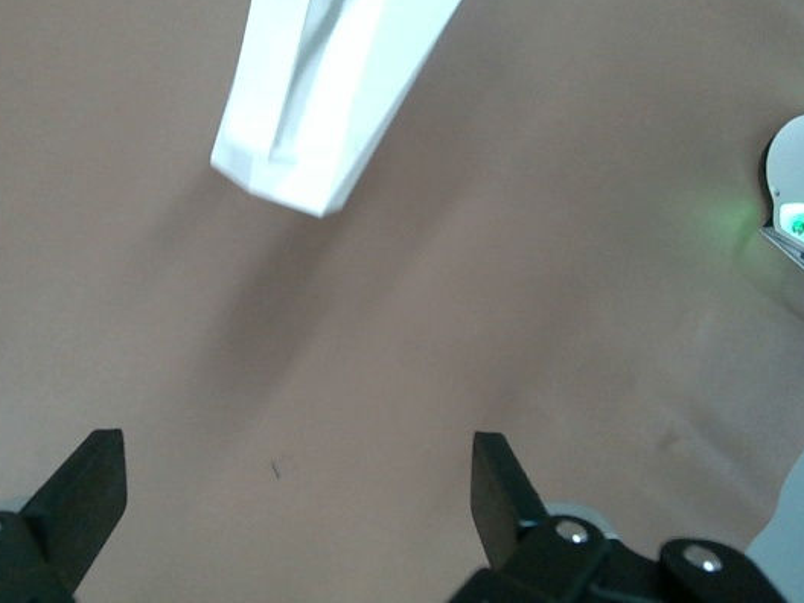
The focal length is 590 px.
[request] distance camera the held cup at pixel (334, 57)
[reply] Approximately 30.6 cm.
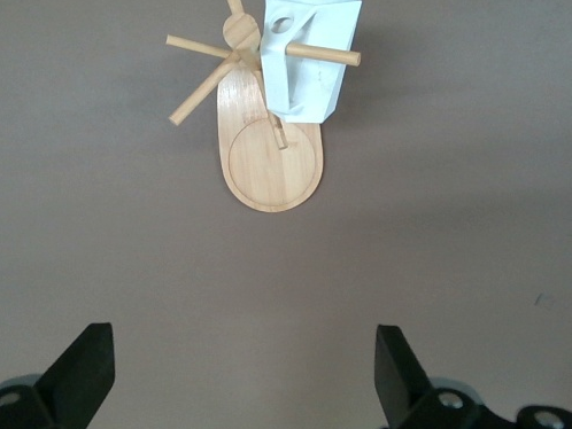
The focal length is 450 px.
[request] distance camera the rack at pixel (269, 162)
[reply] Approximately 60.4 cm.
